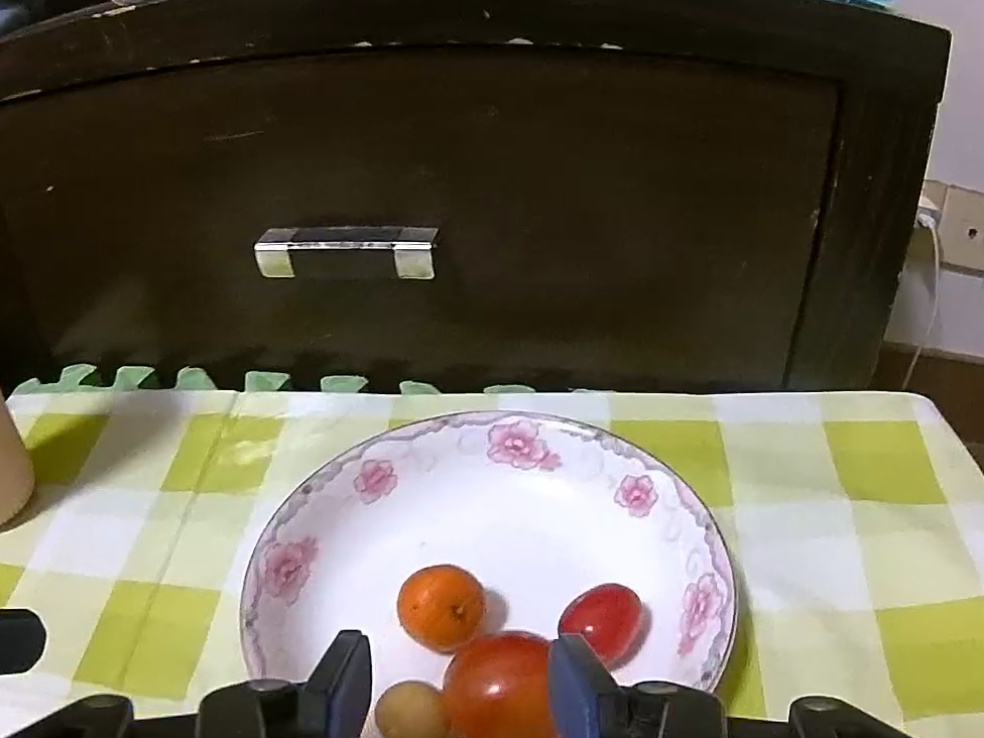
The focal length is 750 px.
If the aim is to nudge the pale tan round fruit at x=412, y=715 so it ends up further from the small oval red tomato at x=604, y=621, should the gripper contact the pale tan round fruit at x=412, y=715 on its left or right side from the camera's perspective? Right.
Which way could the small oval red tomato at x=604, y=621 slide in the image and risk hitting the pale tan round fruit at x=412, y=715, right or left? Left.
